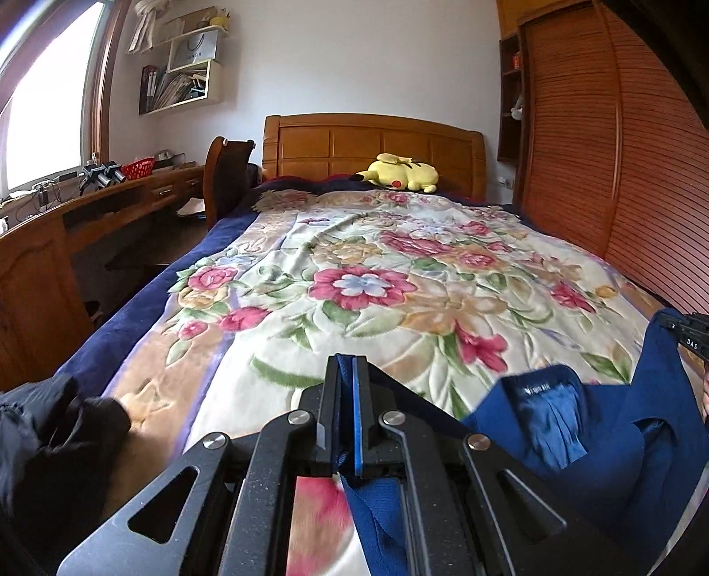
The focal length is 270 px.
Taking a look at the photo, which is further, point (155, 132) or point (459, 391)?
point (155, 132)

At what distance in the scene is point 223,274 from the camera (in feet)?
1.833

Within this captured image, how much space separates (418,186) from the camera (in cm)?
136.0

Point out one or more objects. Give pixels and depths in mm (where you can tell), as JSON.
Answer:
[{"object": "floral blanket", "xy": [355, 284], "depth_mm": 532}, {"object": "navy blue garment", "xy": [612, 443]}]

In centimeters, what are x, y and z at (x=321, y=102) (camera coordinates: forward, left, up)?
(139.5, 16.2, 122.4)

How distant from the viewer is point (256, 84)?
50.88 inches

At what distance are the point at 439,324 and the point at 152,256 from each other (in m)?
1.026

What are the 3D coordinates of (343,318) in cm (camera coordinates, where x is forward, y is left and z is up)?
(42.4, 0.7, -3.3)

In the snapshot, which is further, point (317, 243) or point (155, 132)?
point (155, 132)

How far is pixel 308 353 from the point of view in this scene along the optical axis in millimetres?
350

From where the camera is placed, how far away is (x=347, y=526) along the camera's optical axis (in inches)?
6.38

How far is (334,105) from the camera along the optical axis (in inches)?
55.48

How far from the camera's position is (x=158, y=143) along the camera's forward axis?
53.56 inches

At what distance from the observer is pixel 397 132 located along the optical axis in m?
1.442

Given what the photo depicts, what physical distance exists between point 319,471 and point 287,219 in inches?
39.52

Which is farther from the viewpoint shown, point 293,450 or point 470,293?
point 470,293

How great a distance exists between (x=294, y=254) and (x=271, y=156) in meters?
1.130

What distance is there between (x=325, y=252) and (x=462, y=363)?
0.450 meters
